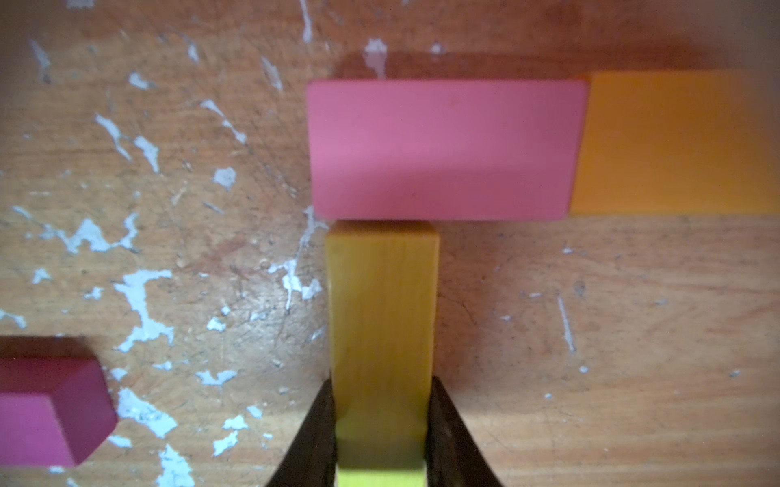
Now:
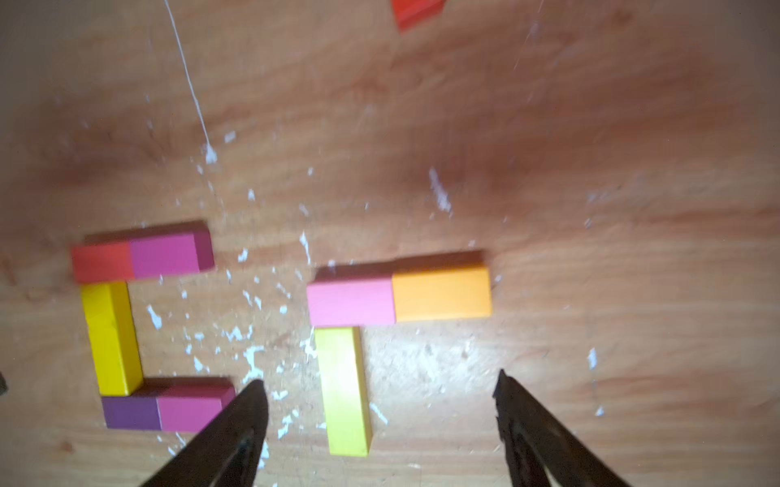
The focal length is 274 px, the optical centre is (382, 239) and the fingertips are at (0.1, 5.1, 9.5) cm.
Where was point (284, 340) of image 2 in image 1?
[228, 257]
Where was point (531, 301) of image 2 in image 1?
out of view
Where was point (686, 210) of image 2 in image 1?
out of view
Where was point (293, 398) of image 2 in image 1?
[250, 383]
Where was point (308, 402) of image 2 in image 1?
[287, 391]
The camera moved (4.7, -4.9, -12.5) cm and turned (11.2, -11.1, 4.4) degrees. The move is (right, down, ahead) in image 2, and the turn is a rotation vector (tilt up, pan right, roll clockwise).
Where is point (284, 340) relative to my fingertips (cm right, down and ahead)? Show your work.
In image 1: (228, 257)
Lens distortion: small, but non-square pixels can throw off triangulation
Depth by eye ≈ 21.6 cm
Right of the camera ≈ -7.7 cm
Down from the camera ≈ 7.5 cm
From the fingertips = (right, down, depth) - fingertips = (-7.7, 7.5, 21.6) - (0.1, 5.1, 9.5) = (-7.8, 2.4, 12.1) cm
Would the fingertips close on that exact spot? no
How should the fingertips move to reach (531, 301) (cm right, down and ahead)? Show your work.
In image 1: out of view, so can't triangulate
Depth by eye ≈ 18.1 cm
Right of the camera ≈ 9.9 cm
Down from the camera ≈ 3.8 cm
From the fingertips = (right, down, depth) - fingertips = (9.9, 3.8, 18.1) - (0.1, 5.1, 9.5) = (9.8, -1.3, 8.6) cm
Would the fingertips close on that exact spot? no
